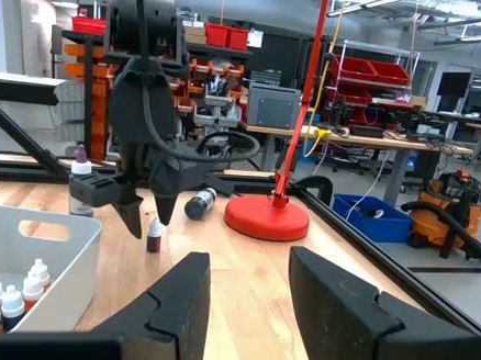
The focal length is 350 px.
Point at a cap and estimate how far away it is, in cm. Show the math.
Position in the image: (12, 301)
Opposite edges: (12, 285), (12, 317)
Size in pixels = 317 - 285 = 32 px
Physical size ≈ 2.6 cm
Depth = focal length * physical size / size in pixels = 350 * 2.6 / 32 = 28.4 cm
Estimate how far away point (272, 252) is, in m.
0.518
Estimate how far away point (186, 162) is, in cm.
38.1
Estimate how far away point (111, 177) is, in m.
0.388
